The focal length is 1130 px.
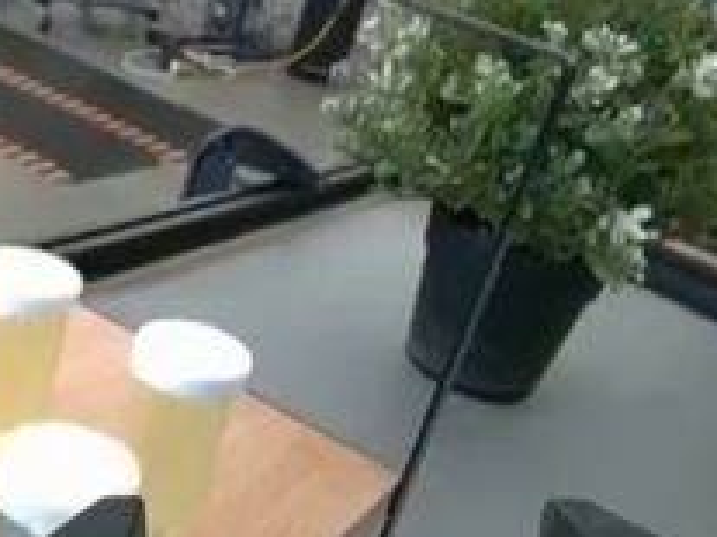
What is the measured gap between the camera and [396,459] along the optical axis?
0.381 meters

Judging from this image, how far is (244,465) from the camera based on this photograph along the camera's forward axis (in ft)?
0.943

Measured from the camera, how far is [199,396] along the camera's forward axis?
0.252m

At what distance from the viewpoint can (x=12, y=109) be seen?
260.5 centimetres

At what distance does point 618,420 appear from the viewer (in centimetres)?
44.4

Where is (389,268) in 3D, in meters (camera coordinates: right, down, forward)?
(0.012, 0.001, 0.508)

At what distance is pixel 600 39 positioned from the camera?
16.81 inches

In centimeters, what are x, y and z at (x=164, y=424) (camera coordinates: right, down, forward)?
(-4.5, 3.6, 25.6)

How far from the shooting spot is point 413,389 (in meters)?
0.424

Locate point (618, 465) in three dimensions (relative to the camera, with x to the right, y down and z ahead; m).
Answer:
(0.093, 0.072, 0.414)

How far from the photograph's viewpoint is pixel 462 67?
46.7 centimetres

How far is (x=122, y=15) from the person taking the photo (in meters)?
3.496
